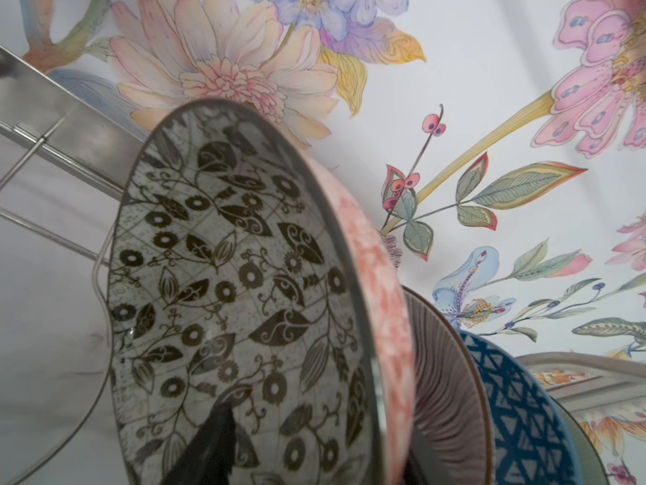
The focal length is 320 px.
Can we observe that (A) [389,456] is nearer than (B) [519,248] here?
Yes

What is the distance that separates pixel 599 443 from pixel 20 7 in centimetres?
79.6

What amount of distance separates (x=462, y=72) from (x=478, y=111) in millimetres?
32

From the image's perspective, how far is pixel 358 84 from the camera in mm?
211

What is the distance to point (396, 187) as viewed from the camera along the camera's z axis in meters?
0.272

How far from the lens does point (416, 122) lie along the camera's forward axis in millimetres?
234

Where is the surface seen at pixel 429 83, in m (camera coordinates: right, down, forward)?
(0.070, -0.099, 0.216)

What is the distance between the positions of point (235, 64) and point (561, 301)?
43.9cm

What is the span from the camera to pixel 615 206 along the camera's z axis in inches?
11.91

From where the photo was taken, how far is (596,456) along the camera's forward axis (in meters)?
0.191

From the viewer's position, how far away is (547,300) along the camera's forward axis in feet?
1.330

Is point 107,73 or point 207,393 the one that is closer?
point 207,393

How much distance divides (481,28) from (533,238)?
210mm

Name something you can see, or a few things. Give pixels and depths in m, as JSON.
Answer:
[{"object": "pink floral-lined ceramic bowl", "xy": [217, 274], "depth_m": 0.127}]

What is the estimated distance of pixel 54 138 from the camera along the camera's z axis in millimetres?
126

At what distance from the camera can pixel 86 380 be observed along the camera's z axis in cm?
13.4

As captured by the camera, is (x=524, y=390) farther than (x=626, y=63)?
No

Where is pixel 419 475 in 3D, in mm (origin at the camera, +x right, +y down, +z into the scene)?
(20, 46, 69)
